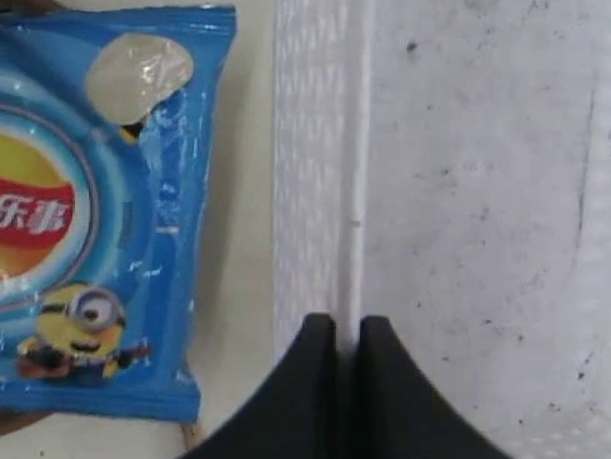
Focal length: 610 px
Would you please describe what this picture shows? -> A blue snack bag with a yellow cartoon character on it lies on a pale surface beside a white plastic basket, with dark gripper fingers at the bottom edge.
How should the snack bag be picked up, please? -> Gently, to avoid crushing the contents
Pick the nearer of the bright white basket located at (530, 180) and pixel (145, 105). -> pixel (145, 105)
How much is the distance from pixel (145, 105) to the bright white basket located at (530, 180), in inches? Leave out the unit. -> 5.9
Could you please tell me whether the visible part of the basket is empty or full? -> It looks empty
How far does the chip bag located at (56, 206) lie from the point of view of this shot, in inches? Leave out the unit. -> 7.1
